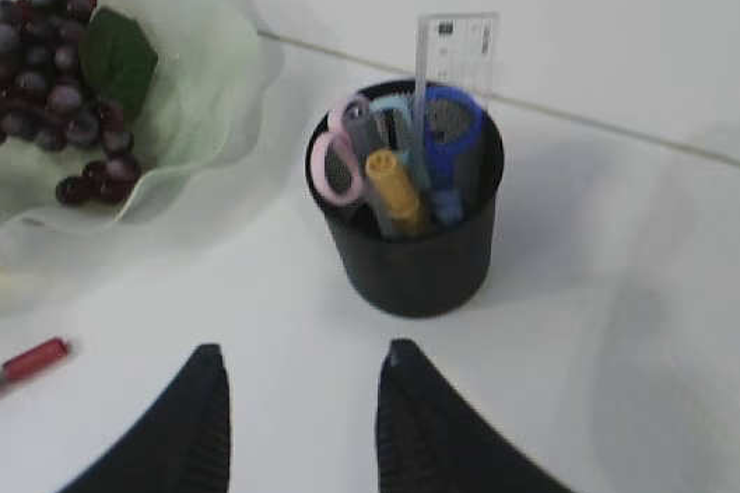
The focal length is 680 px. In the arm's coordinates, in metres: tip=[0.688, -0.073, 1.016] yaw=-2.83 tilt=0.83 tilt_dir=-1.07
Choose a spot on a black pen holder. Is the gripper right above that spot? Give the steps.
Black pen holder: at (414, 244)
Going straight down, the gripper lands at: (386, 444)
Gap right in the image ≈ 0.021 m
Gap up in the image ≈ 0.069 m
Image right, in the arm's axes = (cos(yaw), sin(yaw)) = (cos(-2.83), sin(-2.83)) = (-0.952, -0.307)
Image up, in the arm's axes = (-sin(yaw), cos(yaw)) = (0.307, -0.952)
Move = gap right * image right + gap up * image up = 0.021 * (-0.952, -0.307) + 0.069 * (0.307, -0.952) = (0.001, -0.072) m
Goal = tip + move = (0.688, -0.073) + (0.001, -0.072) = (0.689, -0.145) m
Length of the move = sqrt(0.001^2 + (-0.072)^2) = 0.072 m
Lined up (within 0.02 m)? 0.072 >= 0.02, so no
